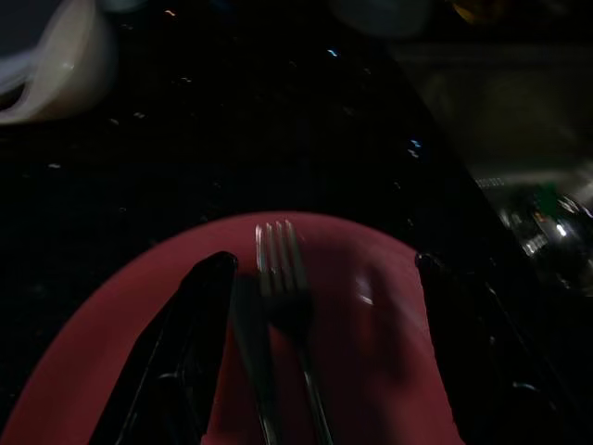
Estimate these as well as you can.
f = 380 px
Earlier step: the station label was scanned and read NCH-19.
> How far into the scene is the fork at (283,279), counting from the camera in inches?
7.4 inches
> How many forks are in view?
One
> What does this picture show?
A dim view from a gripper shows its two dark fingers above a round red surface with a fork and another slim utensil on it, on a dark speckled countertop.
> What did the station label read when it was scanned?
The station label read NCH-19.
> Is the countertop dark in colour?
Yes, it is dark.
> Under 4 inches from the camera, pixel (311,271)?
No
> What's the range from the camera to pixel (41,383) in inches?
5.7 inches
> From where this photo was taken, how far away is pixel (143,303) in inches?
6.8 inches
